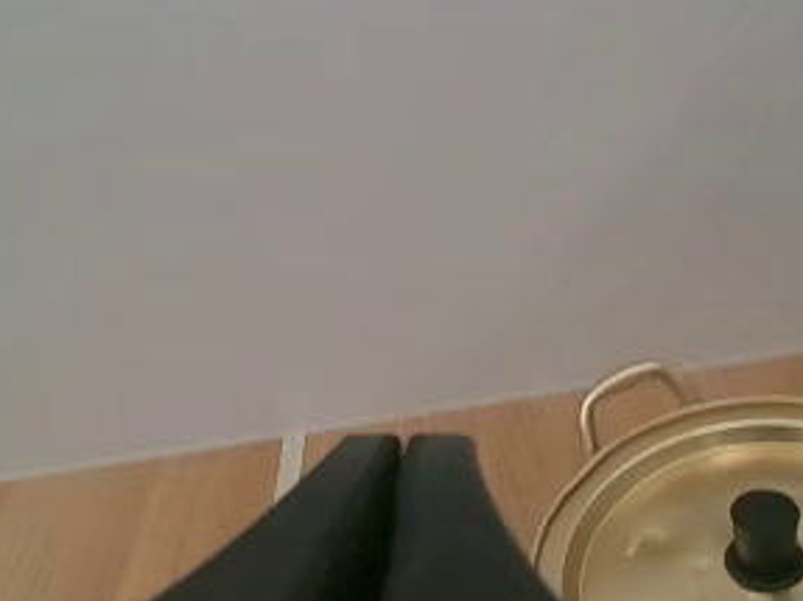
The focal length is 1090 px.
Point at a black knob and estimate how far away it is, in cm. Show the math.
Pixel: (768, 560)
Edge pixels: (766, 490), (766, 591)
Size in pixels = 591 - 490 = 101 px
True size ≈ 3.3 cm
Distance from the camera = focal length × true size / size in pixels = 1090 × 3.3 / 101 = 35.6 cm
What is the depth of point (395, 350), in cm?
56.9
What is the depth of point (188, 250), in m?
0.531
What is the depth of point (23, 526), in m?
0.561
